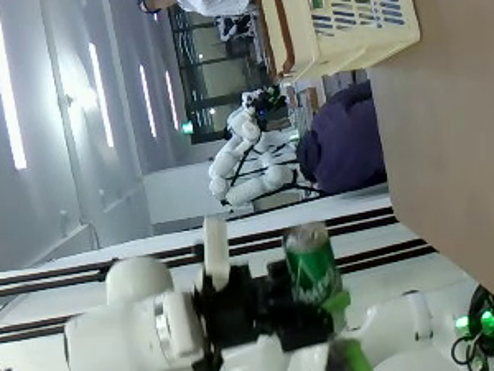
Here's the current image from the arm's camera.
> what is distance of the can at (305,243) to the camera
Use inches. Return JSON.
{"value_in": 24.8}
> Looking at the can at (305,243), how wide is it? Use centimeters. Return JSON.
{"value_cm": 5.4}
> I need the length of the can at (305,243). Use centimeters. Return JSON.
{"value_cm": 9.1}
